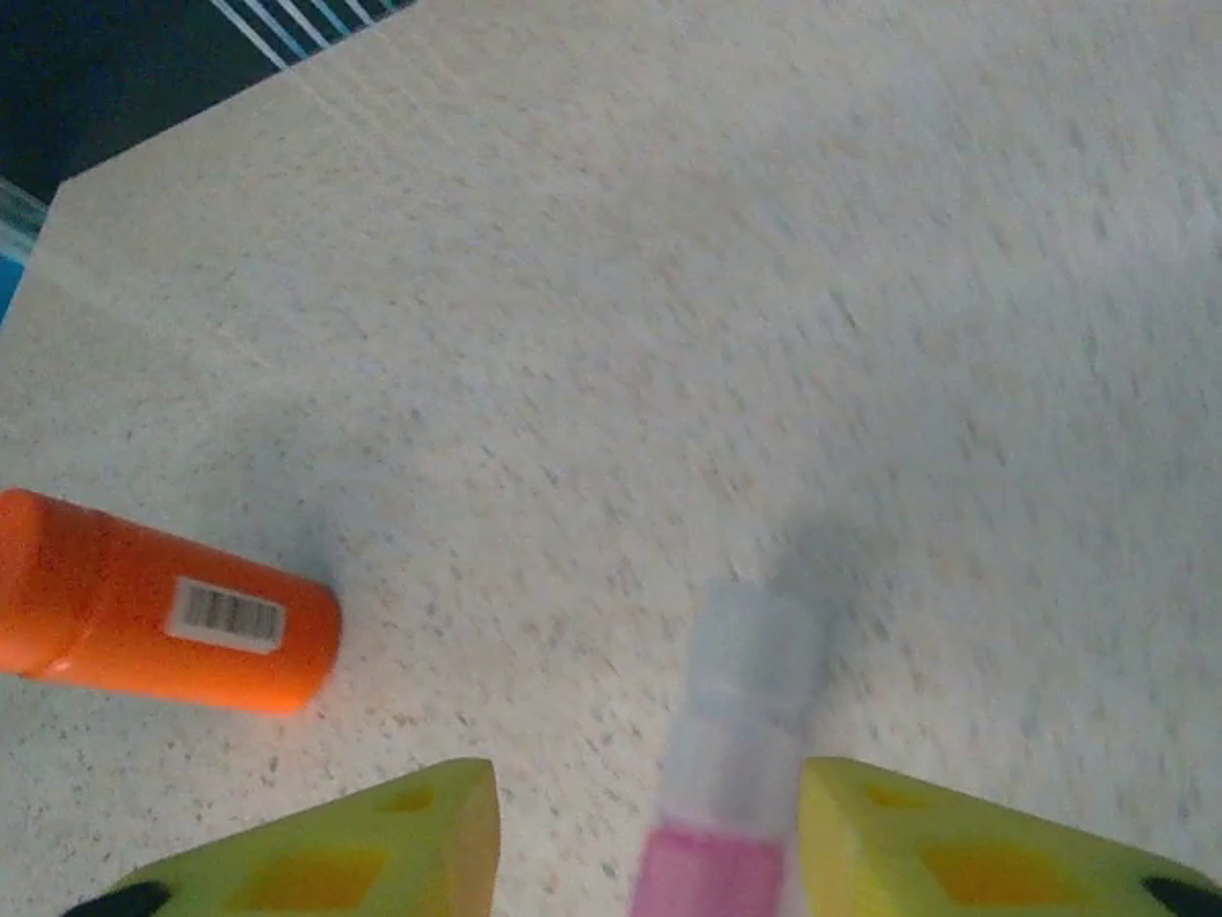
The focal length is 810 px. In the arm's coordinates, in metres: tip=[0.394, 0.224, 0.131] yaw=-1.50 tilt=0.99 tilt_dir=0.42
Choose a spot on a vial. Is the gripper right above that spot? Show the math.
Vial: at (730, 788)
Where the gripper would land: (882, 838)
Offset right in the image ≈ -0.029 m
Offset up in the image ≈ 0.011 m
Image right, in the arm's axes = (cos(yaw), sin(yaw)) = (cos(-1.50), sin(-1.50)) = (0.071, -0.997)
Image up, in the arm's axes = (-sin(yaw), cos(yaw)) = (0.997, 0.071)
Move = offset right × image right + offset up × image up = -0.029 × (0.071, -0.997) + 0.011 × (0.997, 0.071) = (0.009, 0.030) m
Goal = tip + move = (0.394, 0.224) + (0.009, 0.030) = (0.403, 0.254) m
Distance to move = √(0.009² + 0.030²) = 0.031 m
Lined up (within 0.02 m)? 0.031 ≥ 0.02, so no
